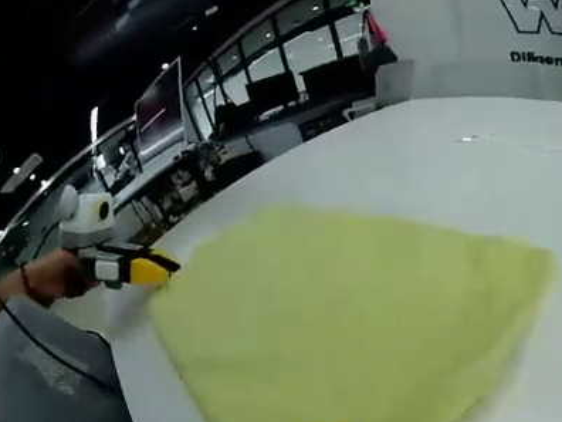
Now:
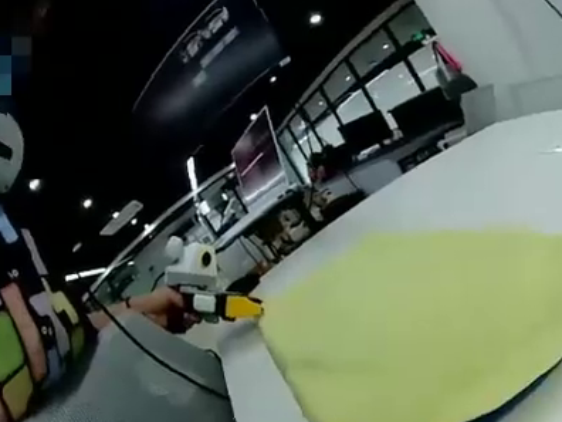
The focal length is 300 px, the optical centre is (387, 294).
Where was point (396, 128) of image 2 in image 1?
[304, 91]
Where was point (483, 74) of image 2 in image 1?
[407, 49]
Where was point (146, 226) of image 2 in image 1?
[43, 182]
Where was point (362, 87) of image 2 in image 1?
[280, 45]
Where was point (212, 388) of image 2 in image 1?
[105, 383]
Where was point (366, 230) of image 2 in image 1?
[263, 200]
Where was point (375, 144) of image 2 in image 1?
[279, 105]
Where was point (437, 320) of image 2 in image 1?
[345, 316]
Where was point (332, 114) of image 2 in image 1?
[243, 70]
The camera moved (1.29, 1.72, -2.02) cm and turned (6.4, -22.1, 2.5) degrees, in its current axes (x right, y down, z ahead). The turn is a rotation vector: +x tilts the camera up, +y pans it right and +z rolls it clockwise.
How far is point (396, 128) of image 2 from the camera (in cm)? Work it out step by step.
In image 1: (304, 91)
Lens distortion: too large to triangulate
Estimated depth ≈ 376.7 cm
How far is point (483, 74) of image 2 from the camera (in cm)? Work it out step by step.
In image 1: (407, 49)
Lens distortion: too large to triangulate
Estimated depth ≈ 197.3 cm
